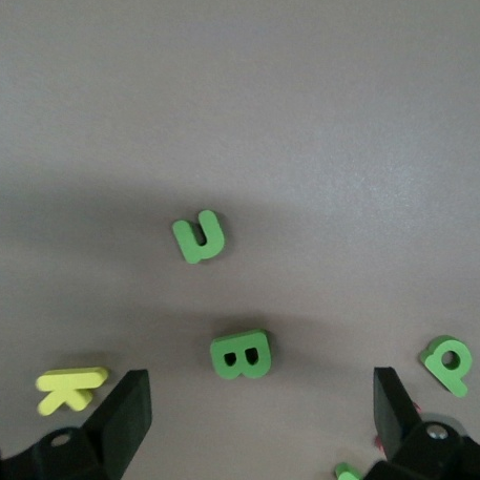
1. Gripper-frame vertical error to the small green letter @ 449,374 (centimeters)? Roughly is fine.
down 3 cm
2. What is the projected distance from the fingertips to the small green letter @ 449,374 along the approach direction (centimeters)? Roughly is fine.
about 6 cm
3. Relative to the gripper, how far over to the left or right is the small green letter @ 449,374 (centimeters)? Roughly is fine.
right 10 cm
